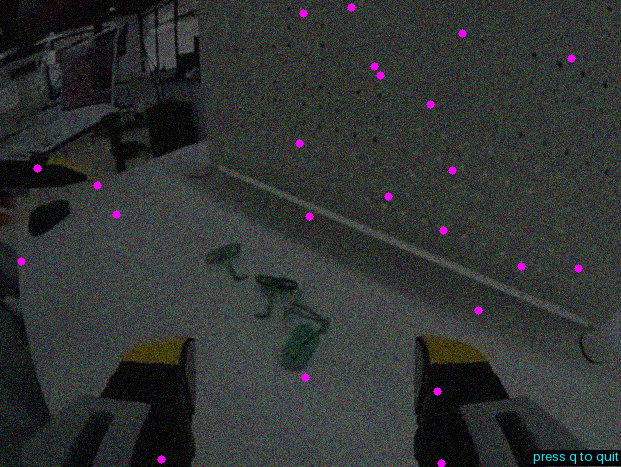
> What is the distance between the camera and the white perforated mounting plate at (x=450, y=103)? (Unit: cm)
23.0 centimetres
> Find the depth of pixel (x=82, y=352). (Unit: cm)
20.0 centimetres
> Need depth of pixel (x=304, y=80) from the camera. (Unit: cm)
31.6 centimetres
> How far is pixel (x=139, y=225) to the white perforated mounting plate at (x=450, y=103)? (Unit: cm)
43.1 centimetres
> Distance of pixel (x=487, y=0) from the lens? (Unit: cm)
15.0 centimetres
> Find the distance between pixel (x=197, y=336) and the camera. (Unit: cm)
24.1 centimetres
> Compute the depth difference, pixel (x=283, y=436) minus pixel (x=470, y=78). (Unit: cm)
-3.2 centimetres
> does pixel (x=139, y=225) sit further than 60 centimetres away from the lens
nope
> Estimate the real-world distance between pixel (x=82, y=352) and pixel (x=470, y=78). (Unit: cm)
45.7 centimetres
